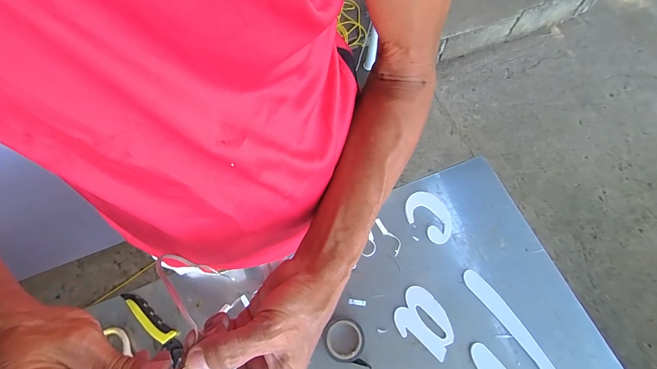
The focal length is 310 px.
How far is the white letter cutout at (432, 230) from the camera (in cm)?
51.1
